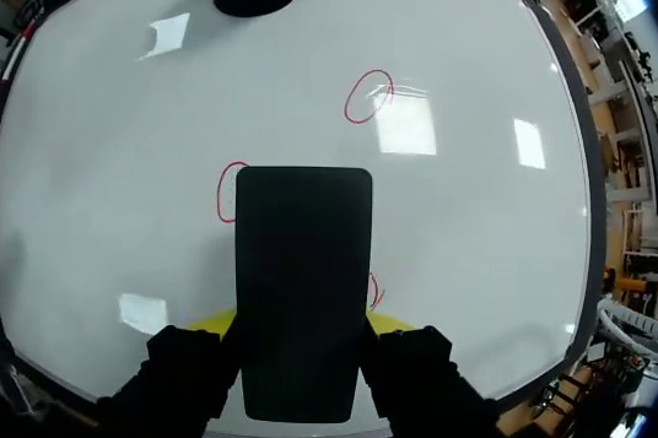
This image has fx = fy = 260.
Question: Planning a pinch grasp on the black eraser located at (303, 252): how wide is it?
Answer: 46 millimetres

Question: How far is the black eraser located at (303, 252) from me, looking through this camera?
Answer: 86 millimetres

